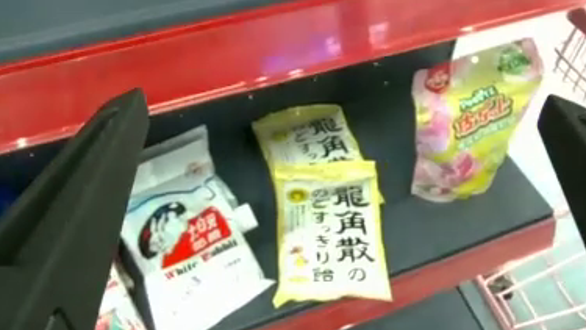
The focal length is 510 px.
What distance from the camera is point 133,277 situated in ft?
1.952

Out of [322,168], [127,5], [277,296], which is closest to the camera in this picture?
[127,5]

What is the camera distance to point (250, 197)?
67.5 centimetres

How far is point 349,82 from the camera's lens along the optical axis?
29.82 inches

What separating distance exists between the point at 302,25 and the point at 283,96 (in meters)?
0.471

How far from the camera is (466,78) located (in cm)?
56.9

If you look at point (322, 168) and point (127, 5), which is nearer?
point (127, 5)

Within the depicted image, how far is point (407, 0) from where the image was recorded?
27.7cm

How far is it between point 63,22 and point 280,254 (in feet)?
1.343

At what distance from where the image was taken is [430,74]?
559mm

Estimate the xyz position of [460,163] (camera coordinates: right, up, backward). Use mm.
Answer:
(202, 2, -617)

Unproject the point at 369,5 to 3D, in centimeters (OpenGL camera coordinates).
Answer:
(4.1, 8.6, -27.1)

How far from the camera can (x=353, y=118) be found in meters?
0.757

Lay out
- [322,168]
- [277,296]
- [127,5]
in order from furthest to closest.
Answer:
[322,168]
[277,296]
[127,5]

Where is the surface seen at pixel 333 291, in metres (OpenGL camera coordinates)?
(0.045, -0.140, -0.575)

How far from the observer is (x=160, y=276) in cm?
57.4

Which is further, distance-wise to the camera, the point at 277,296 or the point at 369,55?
the point at 277,296

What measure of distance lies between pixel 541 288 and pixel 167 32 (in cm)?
114.7

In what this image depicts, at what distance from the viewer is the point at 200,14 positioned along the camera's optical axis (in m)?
0.250

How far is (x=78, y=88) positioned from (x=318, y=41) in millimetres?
122

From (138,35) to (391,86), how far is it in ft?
1.938

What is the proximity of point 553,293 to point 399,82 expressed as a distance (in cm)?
69.4
